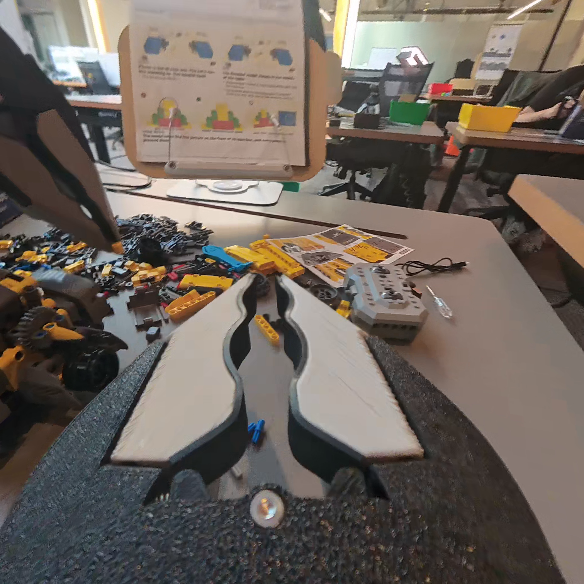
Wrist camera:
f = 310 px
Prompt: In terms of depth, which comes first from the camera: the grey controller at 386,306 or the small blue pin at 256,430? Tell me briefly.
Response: The small blue pin is nearer.

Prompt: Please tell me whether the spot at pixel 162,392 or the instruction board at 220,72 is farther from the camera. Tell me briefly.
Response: Probably the instruction board at 220,72.

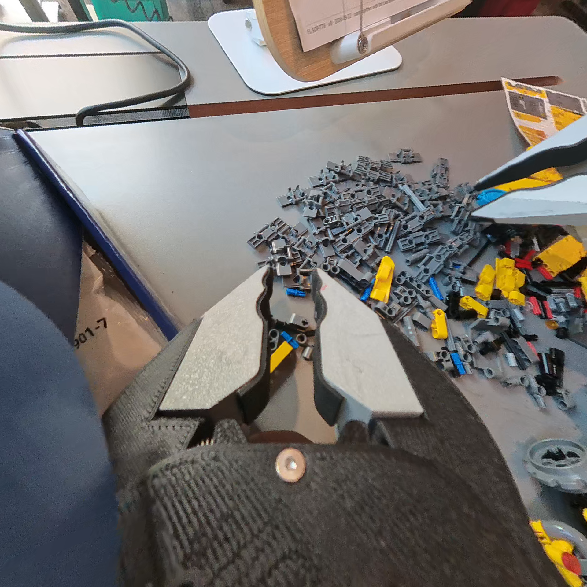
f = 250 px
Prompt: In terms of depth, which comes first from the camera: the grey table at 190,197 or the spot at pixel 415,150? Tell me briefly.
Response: The grey table at 190,197 is nearer.

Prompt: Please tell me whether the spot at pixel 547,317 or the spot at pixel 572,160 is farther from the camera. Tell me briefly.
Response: Probably the spot at pixel 547,317.

